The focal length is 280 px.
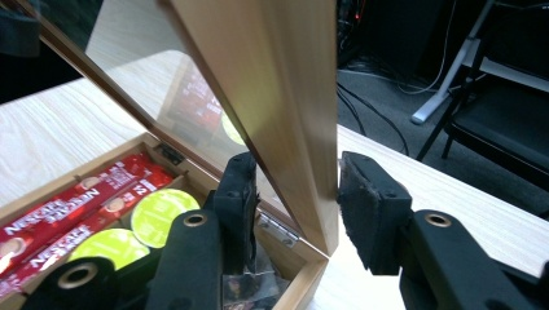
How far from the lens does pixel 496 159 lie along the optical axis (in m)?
0.828

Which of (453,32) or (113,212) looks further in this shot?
(453,32)

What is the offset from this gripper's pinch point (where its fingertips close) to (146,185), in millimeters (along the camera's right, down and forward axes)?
(-120, 18, 134)

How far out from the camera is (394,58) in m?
1.722

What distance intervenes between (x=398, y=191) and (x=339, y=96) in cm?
176.1

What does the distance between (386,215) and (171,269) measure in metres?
0.052

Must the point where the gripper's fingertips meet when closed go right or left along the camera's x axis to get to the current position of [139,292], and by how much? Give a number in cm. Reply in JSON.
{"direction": "left", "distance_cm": 3.9}

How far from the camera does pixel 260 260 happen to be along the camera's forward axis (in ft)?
0.689

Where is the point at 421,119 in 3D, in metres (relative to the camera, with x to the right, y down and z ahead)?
(0.826, -0.203, 1.561)

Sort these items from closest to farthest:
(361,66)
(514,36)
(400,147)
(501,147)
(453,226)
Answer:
(453,226) < (514,36) < (501,147) < (400,147) < (361,66)

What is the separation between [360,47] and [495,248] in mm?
1978

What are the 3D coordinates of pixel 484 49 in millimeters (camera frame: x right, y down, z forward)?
(577, -290, 759)

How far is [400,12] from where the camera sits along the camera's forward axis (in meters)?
1.571

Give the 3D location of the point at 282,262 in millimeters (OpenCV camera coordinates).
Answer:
(8, 87, 228)

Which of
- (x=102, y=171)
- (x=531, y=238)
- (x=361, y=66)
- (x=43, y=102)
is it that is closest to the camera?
(x=102, y=171)

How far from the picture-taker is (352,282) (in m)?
0.274

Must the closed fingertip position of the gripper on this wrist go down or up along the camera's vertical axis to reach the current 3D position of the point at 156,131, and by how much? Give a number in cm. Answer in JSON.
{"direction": "up", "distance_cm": 3.3}

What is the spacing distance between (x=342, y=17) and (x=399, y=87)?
23.47 inches

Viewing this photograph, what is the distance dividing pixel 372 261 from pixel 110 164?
26.8 cm

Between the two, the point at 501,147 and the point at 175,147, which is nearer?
the point at 175,147

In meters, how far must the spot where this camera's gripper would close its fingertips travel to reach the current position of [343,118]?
1.537

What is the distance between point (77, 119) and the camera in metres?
0.429

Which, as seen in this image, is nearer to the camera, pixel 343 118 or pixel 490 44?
pixel 490 44

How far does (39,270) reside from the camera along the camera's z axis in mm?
194

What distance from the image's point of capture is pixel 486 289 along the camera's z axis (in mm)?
47

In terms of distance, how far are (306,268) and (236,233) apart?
14.6 centimetres

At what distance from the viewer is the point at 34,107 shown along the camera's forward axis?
1.452 ft
